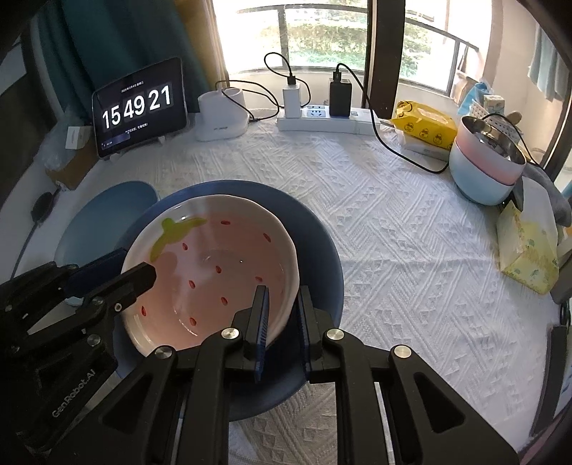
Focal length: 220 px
Estimate the distance from the camera to the dark blue bowl @ [318, 258]. Report lengths in inches. No need to be exact. Answer in JSON.
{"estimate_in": 5}

How far away from the viewer does the counter @ [393, 222] sit, in inches? No need to be exact. Answer in JSON.
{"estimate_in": 9}

Find how much deeper the charging dock @ [222, 118] is than the table @ [393, 250] in this image. Report lengths in inches. No need to be exact. Answer in JSON.
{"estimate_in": 6}

nearer the camera? point [277, 283] or the power strip @ [322, 120]
Answer in JSON.
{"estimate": "point [277, 283]"}

In this picture, how far from the camera is the wipes pack @ [425, 125], in inches? No need to be exact. Answer in JSON.
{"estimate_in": 11}

Would you say the tablet @ [139, 107] or the pink strawberry-patterned ceramic bowl @ [215, 272] is farther from the camera? Answer in JSON.
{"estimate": "tablet"}

